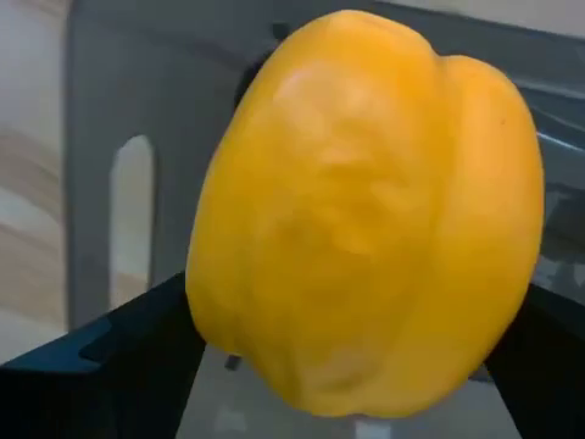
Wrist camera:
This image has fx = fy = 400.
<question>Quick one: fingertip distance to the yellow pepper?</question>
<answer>4.1cm.</answer>
